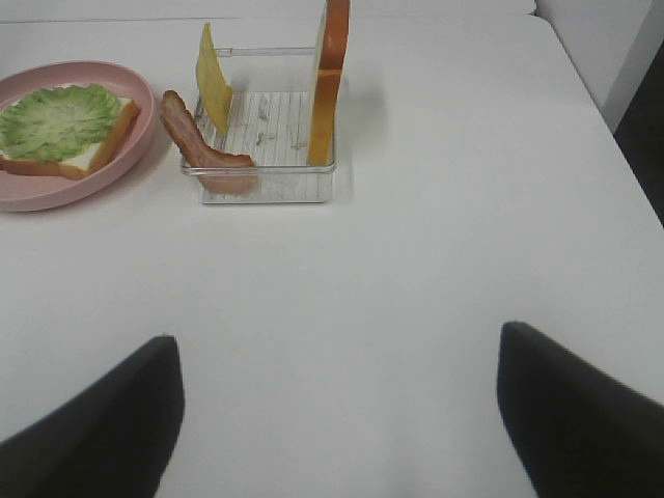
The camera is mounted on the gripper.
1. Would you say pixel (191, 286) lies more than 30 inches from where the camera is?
No.
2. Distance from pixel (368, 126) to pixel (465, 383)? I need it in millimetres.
Roughly 289 millimetres.
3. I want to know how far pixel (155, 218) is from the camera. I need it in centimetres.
That's 46.8 centimetres.
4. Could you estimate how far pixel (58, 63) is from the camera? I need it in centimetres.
About 57.3 centimetres from the camera.
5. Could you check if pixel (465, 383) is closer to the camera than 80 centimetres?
Yes.
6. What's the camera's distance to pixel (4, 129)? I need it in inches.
19.8 inches, roughly.
